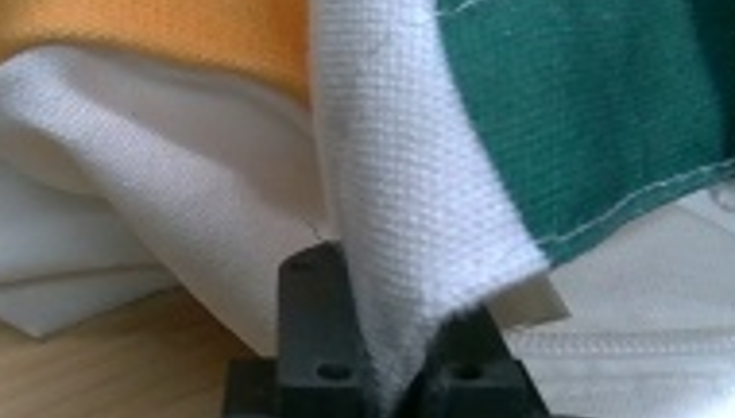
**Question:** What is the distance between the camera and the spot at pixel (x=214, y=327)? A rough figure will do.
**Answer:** The depth is 21 centimetres.

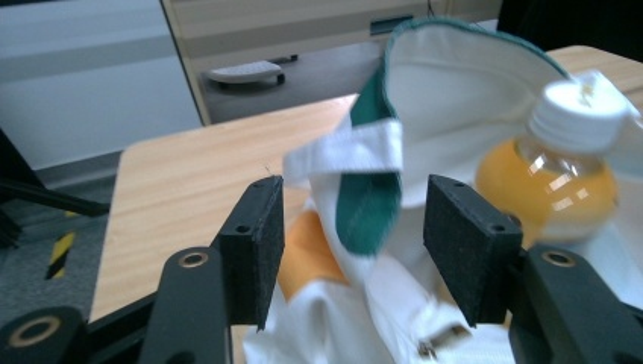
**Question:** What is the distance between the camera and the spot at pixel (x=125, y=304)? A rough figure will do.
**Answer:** The depth is 25 centimetres.

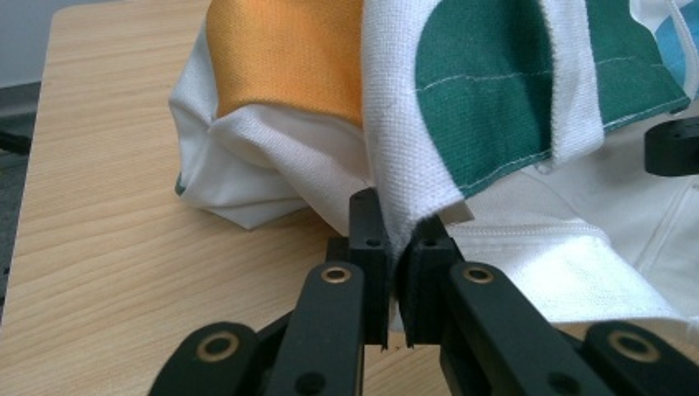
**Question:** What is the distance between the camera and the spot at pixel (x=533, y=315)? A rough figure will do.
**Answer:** The depth is 6 centimetres.

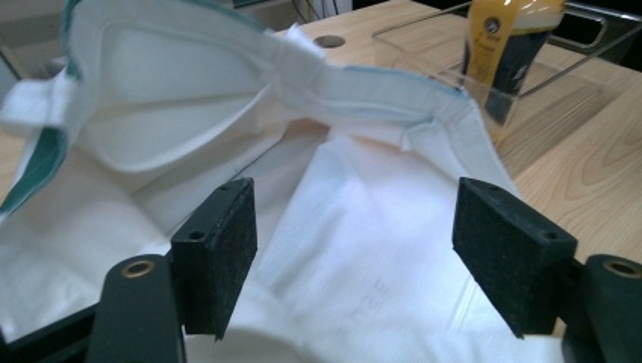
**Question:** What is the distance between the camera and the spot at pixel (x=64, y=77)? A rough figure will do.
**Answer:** The depth is 15 centimetres.

